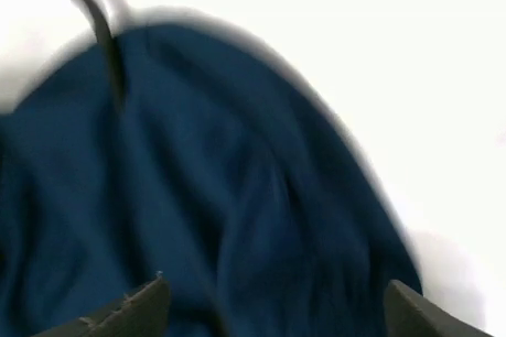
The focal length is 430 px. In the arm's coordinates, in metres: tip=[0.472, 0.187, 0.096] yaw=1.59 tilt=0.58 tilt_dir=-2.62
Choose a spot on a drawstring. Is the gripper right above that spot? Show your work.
Drawstring: pixel (100, 22)
Spot straight below the gripper: (324, 223)
Offset right in the picture ≈ -0.108 m
Offset up in the picture ≈ 0.091 m
Picture right, in the arm's axes = (cos(yaw), sin(yaw)) = (cos(1.59), sin(1.59)) = (-0.019, 1.000)
Picture up, in the arm's axes = (-sin(yaw), cos(yaw)) = (-1.000, -0.019)
Move = offset right · picture right + offset up · picture up = -0.108 · (-0.019, 1.000) + 0.091 · (-1.000, -0.019) = (-0.089, -0.110) m
Target = tip + move = (0.472, 0.187) + (-0.089, -0.110) = (0.383, 0.077) m
Distance to move = √((-0.089)² + (-0.110)²) = 0.141 m
Lined up (within 0.02 m)? 0.141 ≥ 0.02, so no
